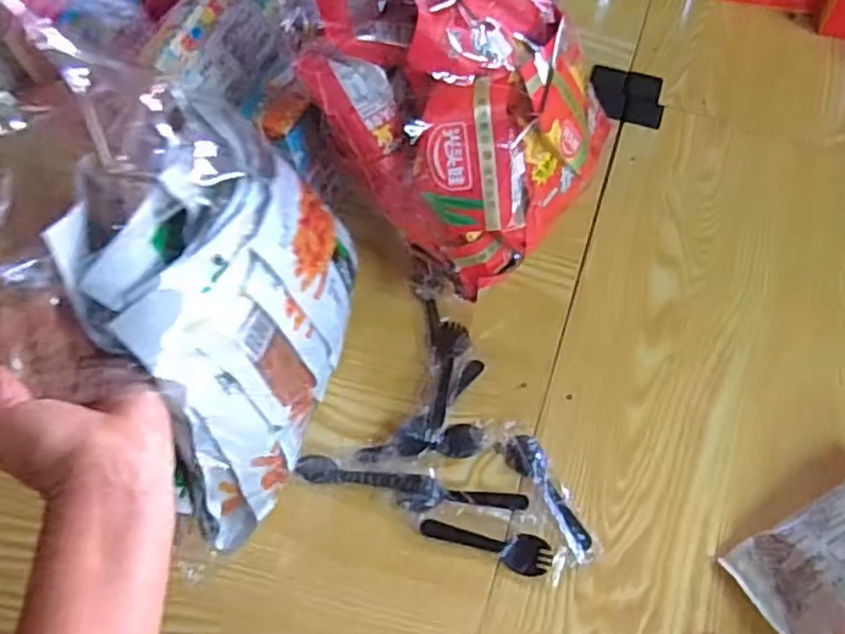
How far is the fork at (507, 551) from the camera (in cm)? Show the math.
Edge pixels: (420, 533), (553, 555)
Physical size ≈ 11.2 cm
Apparent size = √((553 - 420)² + (555 - 533)²) = 135 px
Focal length ≈ 730 px
Distance from the camera = focal length · physical size / apparent size = 730 · 11.2 / 135 = 60.6 cm
